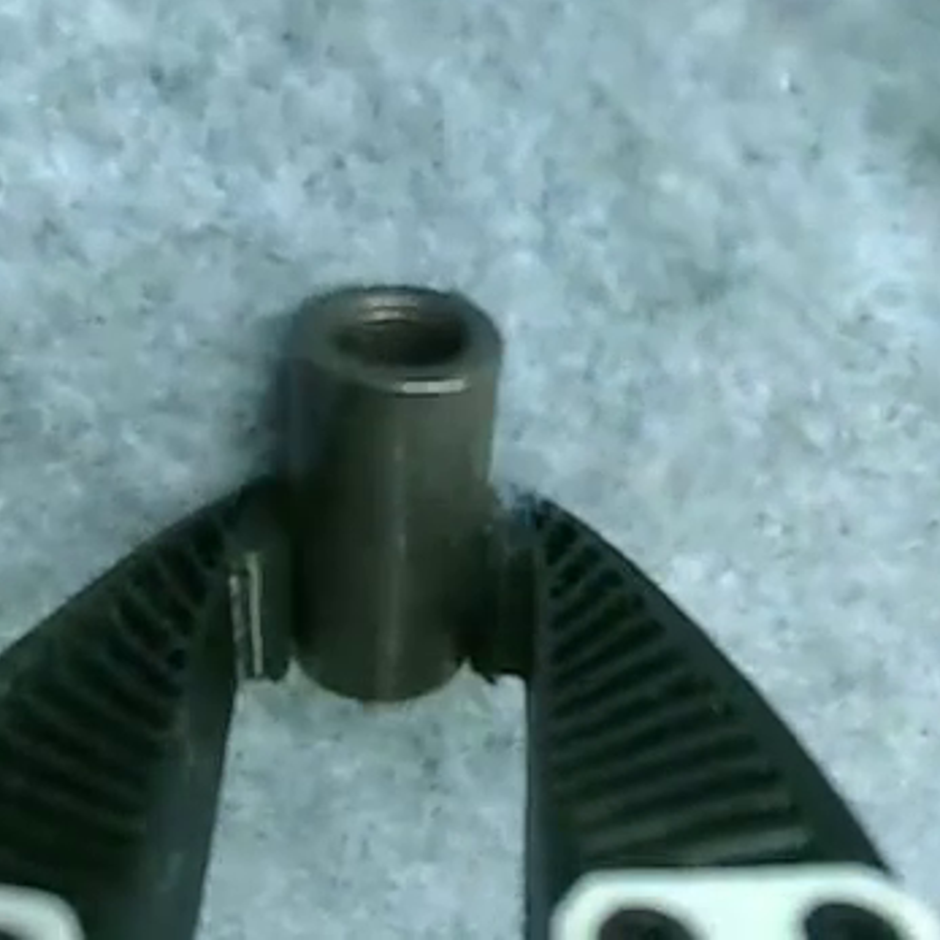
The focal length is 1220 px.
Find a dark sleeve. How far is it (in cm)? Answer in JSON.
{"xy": [394, 437], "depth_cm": 9.8}
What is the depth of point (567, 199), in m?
0.105
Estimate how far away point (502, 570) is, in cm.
11.1
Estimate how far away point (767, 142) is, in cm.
10.3
